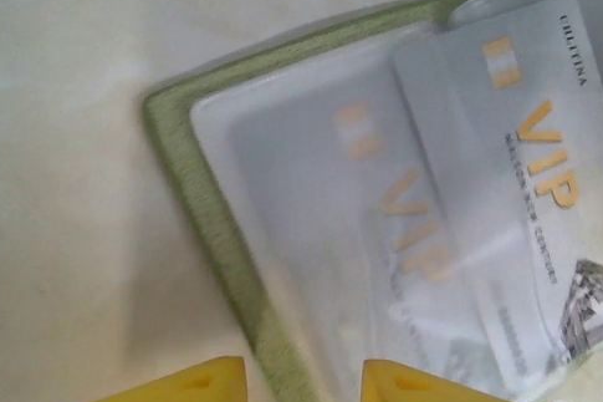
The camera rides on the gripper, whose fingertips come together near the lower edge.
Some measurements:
left/right shift for the silvery-white VIP credit card at (532, 176): 5.5 cm to the right
the card holder at (221, 263) from fingertips, gripper axes: 1.7 cm to the left / 1.7 cm up / 1.6 cm forward
the silvery-white VIP credit card at (532, 176) depth value: 11.8 cm
